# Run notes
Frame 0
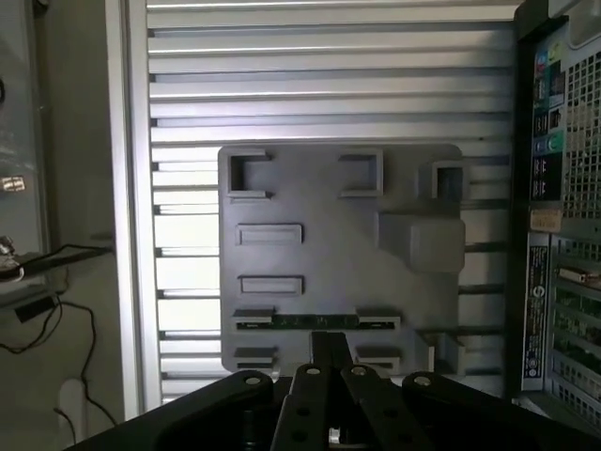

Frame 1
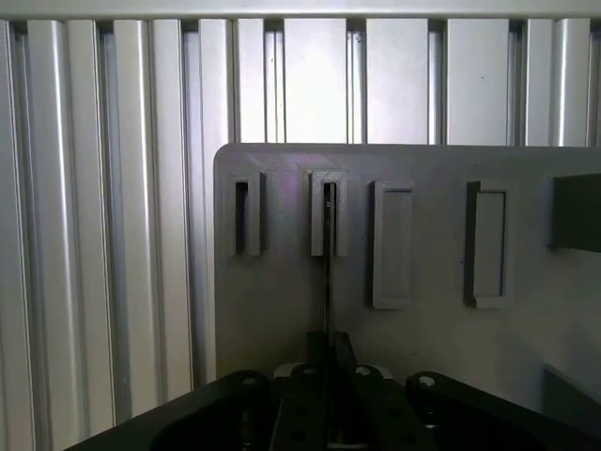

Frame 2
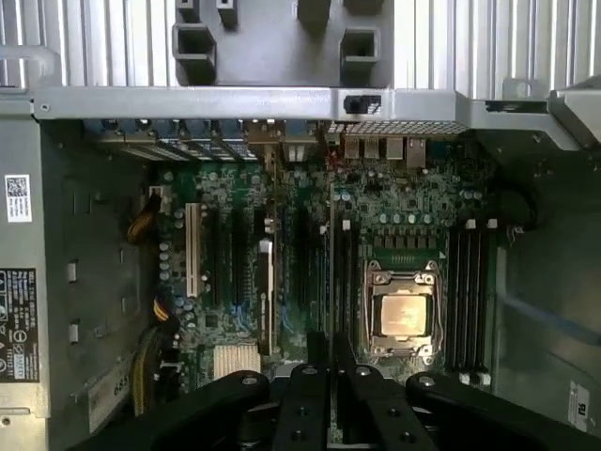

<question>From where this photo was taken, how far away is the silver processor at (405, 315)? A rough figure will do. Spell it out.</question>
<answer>Thirty-five centimetres.</answer>
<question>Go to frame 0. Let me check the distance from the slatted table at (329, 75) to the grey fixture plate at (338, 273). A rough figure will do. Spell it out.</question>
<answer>Eighteen centimetres.</answer>
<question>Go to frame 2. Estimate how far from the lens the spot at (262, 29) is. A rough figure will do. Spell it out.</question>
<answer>Thirty-five centimetres.</answer>
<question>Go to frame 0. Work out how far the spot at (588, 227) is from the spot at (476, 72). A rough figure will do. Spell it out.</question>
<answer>Sixteen centimetres.</answer>
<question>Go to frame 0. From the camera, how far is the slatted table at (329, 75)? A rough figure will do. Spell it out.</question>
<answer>Thirty-three centimetres.</answer>
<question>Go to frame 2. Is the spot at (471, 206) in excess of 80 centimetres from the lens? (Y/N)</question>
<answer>N.</answer>
